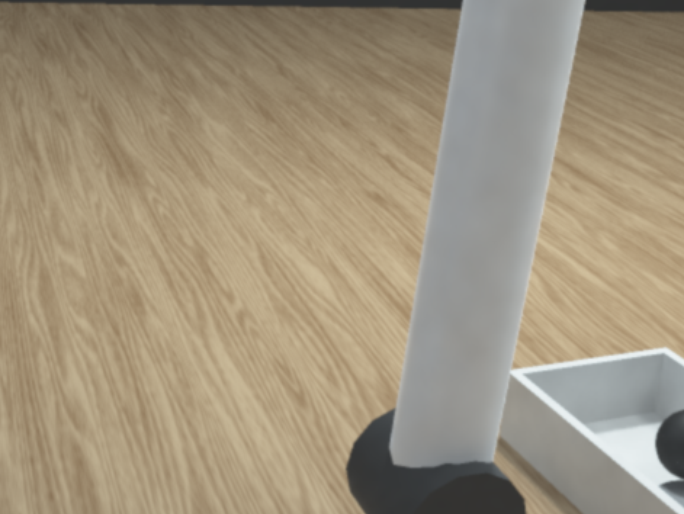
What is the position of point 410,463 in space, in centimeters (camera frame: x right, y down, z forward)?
(5.1, 15.4, 89.0)

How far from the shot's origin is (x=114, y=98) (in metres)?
2.527

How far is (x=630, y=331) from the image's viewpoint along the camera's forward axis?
1524 mm

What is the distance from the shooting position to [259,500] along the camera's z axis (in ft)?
3.627

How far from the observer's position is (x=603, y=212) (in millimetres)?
1988

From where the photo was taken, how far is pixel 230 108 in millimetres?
2506

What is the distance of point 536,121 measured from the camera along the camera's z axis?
0.801 metres

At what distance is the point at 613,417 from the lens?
4.225 ft

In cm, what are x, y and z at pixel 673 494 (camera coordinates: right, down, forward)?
(30.1, 21.6, 107.9)

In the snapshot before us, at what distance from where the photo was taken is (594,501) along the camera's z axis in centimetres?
109.2

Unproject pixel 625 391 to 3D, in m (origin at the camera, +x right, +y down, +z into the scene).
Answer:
(0.305, 0.144, 1.281)

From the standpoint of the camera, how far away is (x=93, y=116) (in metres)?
2.373
